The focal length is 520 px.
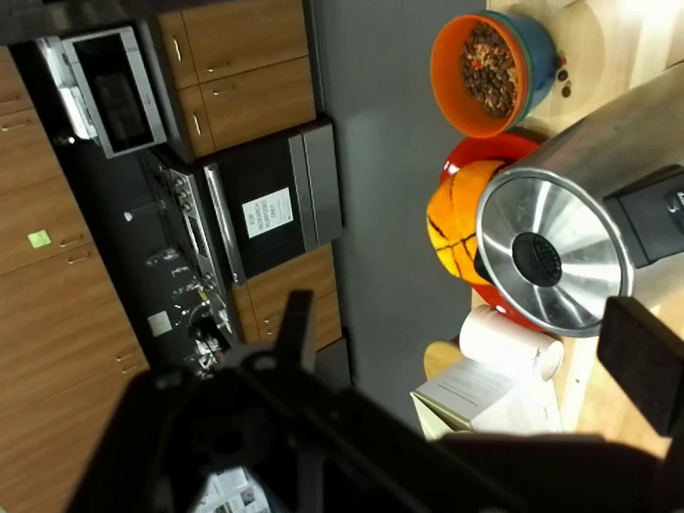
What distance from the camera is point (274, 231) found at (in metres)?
3.476

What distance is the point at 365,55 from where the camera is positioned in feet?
8.785

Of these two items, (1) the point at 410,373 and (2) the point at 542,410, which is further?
(1) the point at 410,373

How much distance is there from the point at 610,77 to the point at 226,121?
2.737m

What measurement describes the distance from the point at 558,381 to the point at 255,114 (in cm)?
269.8

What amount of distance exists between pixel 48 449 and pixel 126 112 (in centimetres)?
238.4

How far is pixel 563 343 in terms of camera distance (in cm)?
66.4

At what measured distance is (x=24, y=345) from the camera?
128.93 inches

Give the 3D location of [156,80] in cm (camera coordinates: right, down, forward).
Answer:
(-95.1, -90.7, 273.3)

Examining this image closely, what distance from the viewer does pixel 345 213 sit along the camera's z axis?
3.587 metres

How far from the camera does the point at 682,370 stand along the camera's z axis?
4.76 inches

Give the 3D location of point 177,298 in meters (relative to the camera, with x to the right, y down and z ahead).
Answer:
(-1.222, 0.317, 3.962)

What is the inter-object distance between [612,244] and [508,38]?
0.894ft

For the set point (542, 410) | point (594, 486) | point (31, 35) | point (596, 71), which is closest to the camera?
point (594, 486)

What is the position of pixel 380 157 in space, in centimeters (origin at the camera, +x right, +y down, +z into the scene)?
(22.0, -55.8, 292.3)

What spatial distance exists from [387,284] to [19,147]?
2189 mm

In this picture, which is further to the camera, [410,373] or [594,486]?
[410,373]

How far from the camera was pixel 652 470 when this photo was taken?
8.7 cm

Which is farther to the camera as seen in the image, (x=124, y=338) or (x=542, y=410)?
(x=124, y=338)

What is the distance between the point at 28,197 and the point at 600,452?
3341 mm

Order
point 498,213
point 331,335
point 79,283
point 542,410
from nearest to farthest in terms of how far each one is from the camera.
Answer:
point 498,213 < point 542,410 < point 79,283 < point 331,335

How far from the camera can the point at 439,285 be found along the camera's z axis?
110.95 inches

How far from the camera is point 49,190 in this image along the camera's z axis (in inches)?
116.80
